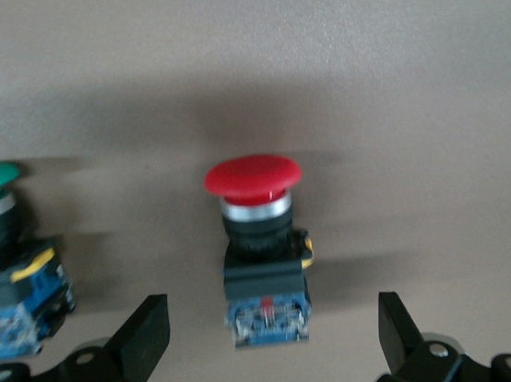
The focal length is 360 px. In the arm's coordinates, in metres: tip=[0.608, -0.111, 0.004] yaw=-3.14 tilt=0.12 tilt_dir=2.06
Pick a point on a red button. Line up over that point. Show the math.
Red button: at (255, 225)
Where the gripper would land: (273, 299)
Gap right in the picture: about -0.007 m
Gap up in the picture: about 0.039 m
Picture right, in the arm's axes = (cos(yaw), sin(yaw)) = (cos(-3.14), sin(-3.14)) = (-1.000, -0.002)
Picture up, in the arm's axes = (-sin(yaw), cos(yaw)) = (0.002, -1.000)
Move = gap right * picture right + gap up * picture up = -0.007 * (-1.000, -0.002) + 0.039 * (0.002, -1.000) = (0.007, -0.039) m
Target = tip + move = (0.608, -0.111) + (0.007, -0.039) = (0.615, -0.150) m
Distance to move = sqrt(0.007^2 + (-0.039)^2) = 0.040 m
Lined up before the move (within 0.02 m)? 0.040 >= 0.02, so no
